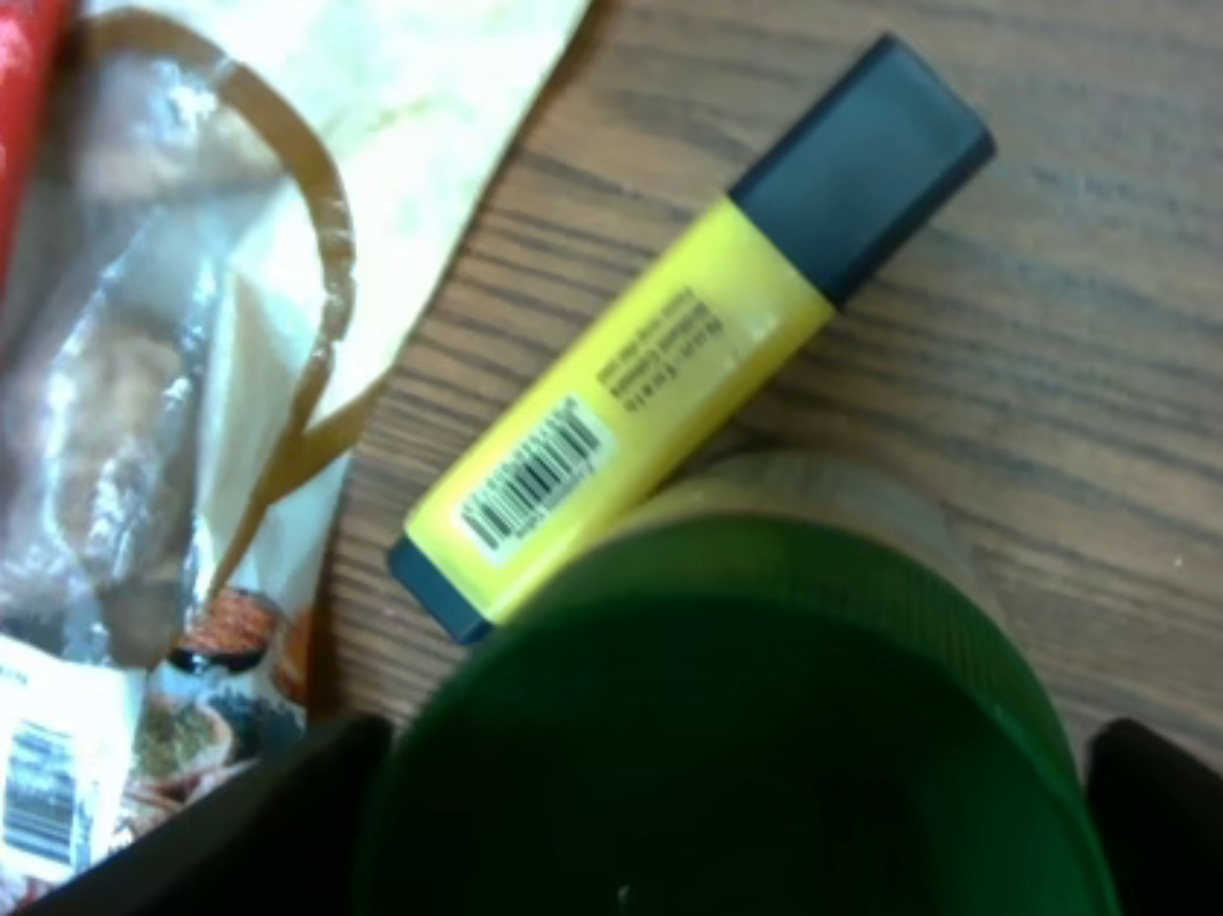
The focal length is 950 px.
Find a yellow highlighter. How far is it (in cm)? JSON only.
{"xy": [748, 281], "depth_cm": 14.1}
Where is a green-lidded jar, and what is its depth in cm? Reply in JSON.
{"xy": [737, 757], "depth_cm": 7.4}
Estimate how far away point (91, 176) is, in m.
0.140
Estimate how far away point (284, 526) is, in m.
0.158
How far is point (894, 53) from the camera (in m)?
0.134
